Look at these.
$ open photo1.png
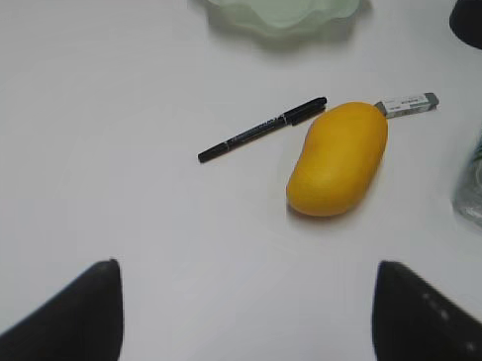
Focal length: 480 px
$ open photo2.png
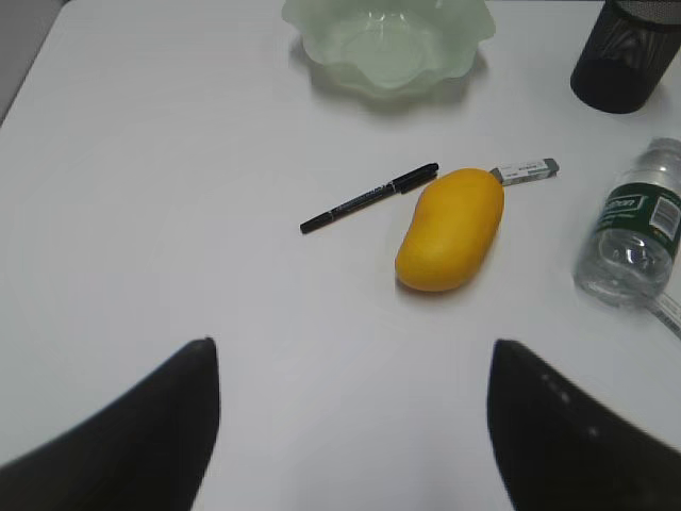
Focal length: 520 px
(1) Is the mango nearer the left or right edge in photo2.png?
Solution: Right
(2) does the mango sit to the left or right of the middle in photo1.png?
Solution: Right
